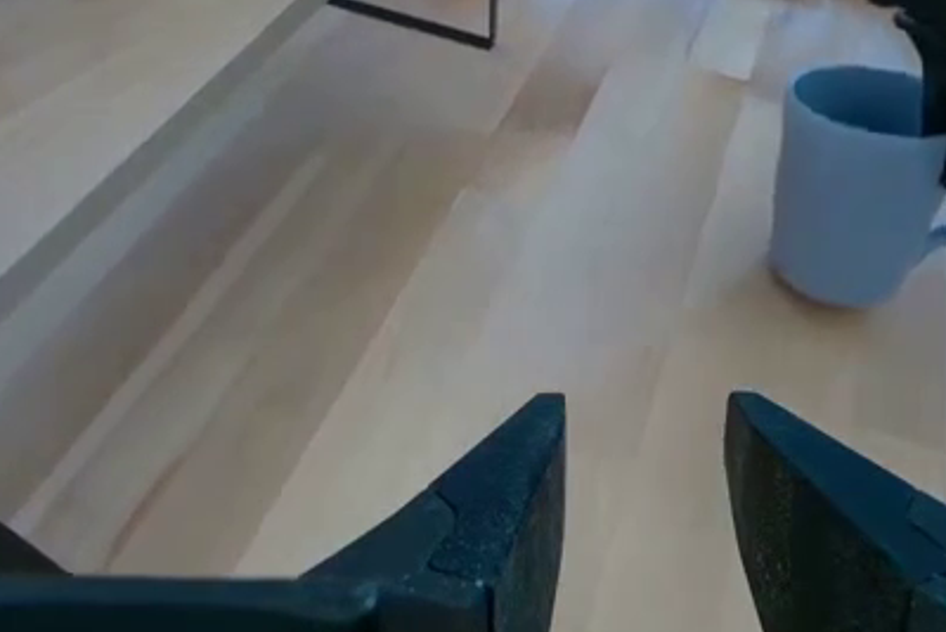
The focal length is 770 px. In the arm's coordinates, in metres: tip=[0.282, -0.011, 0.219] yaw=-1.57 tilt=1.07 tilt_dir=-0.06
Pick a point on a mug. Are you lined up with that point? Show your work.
Mug: pixel (862, 162)
Where the gripper would land if it went straight down: below the picture
Gap right in the picture ≈ 0.132 m
Gap up in the picture ≈ 0.210 m
Picture right, in the arm's axes = (cos(yaw), sin(yaw)) = (cos(-1.57), sin(-1.57)) = (0.001, -1.000)
Picture up, in the arm's axes = (-sin(yaw), cos(yaw)) = (1.000, 0.001)
Move = gap right × picture right + gap up × picture up = 0.132 × (0.001, -1.000) + 0.210 × (1.000, 0.001) = (0.210, -0.132) m
New position = tip + move = (0.282, -0.011) + (0.210, -0.132) = (0.492, -0.143) m
Length of the move = √(0.210² + (-0.132)²) = 0.248 m
Lined up (within 0.02 m)? 0.248 ≥ 0.02, so no
